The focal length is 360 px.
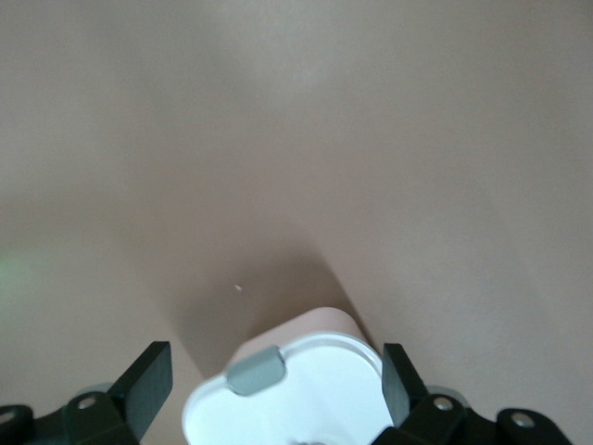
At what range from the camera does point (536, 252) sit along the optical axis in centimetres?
46.9

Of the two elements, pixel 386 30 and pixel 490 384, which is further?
pixel 490 384

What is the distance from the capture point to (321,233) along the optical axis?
0.488m

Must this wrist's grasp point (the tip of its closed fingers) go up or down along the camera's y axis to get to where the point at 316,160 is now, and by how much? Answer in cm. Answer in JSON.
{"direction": "up", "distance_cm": 14.8}

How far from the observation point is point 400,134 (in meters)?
0.457

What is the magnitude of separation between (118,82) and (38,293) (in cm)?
33.8

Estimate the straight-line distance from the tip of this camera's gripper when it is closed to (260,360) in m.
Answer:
0.212

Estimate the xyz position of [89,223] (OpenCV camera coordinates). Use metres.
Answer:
(-0.303, -0.004, 0.514)

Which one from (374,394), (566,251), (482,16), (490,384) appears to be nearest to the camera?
(374,394)

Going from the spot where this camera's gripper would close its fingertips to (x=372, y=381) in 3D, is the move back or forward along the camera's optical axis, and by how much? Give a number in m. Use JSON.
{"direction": "forward", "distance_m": 0.195}

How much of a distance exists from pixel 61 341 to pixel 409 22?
0.670m

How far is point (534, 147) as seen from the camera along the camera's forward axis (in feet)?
1.465

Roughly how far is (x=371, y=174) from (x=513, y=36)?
0.232 meters

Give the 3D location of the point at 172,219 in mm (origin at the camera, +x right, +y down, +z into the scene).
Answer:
(-177, -10, 502)

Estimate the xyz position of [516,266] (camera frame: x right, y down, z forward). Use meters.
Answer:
(0.289, 0.053, 0.474)

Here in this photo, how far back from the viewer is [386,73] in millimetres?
445

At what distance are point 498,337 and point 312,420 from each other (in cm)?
29.2

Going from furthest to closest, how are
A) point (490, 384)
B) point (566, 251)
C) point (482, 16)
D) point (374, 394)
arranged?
1. point (490, 384)
2. point (566, 251)
3. point (482, 16)
4. point (374, 394)

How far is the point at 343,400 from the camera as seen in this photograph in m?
0.366

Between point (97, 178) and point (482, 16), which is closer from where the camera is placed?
point (482, 16)

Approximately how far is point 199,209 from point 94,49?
0.250 m

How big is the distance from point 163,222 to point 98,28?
0.874 feet

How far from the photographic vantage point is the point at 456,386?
51.2 cm

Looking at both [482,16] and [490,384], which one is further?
[490,384]

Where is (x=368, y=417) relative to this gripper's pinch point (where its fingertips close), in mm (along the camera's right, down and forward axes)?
(82, 135, 205)

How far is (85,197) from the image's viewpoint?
19.98 inches

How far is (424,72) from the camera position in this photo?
1.448 ft
